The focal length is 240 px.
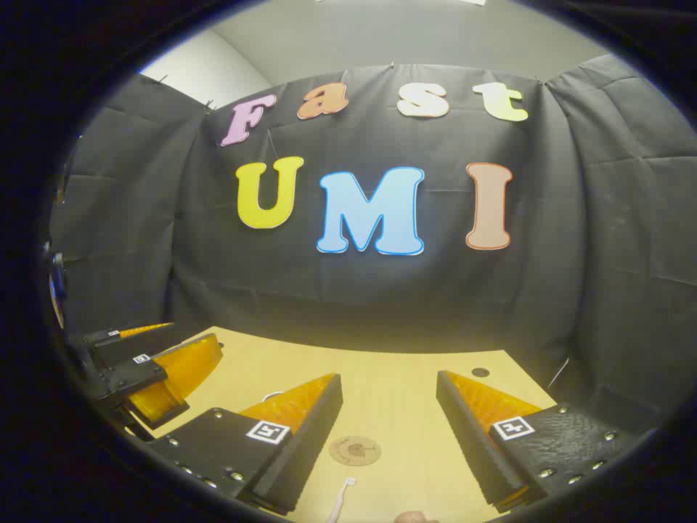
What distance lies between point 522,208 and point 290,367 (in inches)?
33.71

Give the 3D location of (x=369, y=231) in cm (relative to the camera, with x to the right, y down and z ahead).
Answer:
(6.2, -10.4, 70.4)

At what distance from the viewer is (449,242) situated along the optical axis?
0.623 m

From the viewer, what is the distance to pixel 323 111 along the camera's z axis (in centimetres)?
74.4

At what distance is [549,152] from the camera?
474 mm

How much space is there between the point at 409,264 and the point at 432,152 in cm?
41.6

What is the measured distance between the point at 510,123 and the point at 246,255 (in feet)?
3.659

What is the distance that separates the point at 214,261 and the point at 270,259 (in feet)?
0.965

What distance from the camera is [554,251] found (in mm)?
492

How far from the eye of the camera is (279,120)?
0.791 m

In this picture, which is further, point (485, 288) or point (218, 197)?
point (218, 197)

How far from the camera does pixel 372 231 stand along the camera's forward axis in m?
0.701

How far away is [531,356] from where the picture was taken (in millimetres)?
526

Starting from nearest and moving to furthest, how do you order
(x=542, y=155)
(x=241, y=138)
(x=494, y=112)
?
(x=542, y=155) → (x=494, y=112) → (x=241, y=138)

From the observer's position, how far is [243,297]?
84.4 cm

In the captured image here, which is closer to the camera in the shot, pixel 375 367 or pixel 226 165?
pixel 375 367

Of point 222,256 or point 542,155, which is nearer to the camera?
point 542,155

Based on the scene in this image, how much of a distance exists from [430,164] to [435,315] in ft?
1.758

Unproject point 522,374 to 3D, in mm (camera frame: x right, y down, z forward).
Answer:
(440, 342, 415)

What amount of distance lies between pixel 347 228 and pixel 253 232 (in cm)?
36.7

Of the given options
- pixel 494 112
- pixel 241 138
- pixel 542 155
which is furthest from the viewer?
pixel 241 138

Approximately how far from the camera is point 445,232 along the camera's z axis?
0.628 metres

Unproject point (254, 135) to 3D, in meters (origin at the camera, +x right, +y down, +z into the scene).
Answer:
(-0.440, -0.614, 0.820)
